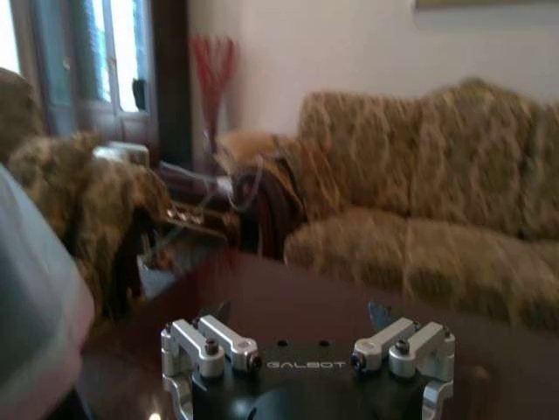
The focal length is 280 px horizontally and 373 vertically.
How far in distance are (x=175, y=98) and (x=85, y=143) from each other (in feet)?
4.70

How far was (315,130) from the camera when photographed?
1.88 meters

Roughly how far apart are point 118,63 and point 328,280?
2428 millimetres

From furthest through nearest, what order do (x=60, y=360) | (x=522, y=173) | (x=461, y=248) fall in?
1. (x=522, y=173)
2. (x=461, y=248)
3. (x=60, y=360)

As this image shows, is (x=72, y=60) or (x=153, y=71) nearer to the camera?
(x=153, y=71)

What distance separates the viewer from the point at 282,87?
2.27m

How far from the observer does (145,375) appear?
54.0 cm

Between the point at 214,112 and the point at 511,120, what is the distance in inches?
78.53

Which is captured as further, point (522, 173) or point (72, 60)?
point (72, 60)

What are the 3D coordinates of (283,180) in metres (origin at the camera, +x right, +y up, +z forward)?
(0.007, 0.126, 1.449)

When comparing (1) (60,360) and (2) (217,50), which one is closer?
(1) (60,360)

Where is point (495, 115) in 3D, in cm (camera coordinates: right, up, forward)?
(116.2, 39.7, 153.1)

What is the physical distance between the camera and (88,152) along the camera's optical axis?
3.747 ft

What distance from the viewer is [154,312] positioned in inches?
27.85

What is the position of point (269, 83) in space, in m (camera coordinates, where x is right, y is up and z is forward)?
(-0.103, 0.793, 2.308)

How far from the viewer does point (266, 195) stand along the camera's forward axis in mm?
1418

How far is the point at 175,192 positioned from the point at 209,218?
259mm

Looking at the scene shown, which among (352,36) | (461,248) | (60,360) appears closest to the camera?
(60,360)

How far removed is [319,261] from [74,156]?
3.475 feet

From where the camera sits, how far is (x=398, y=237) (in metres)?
1.39

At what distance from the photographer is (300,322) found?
2.334 ft

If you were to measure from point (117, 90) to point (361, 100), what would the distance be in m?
2.05

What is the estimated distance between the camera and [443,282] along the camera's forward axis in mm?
1102
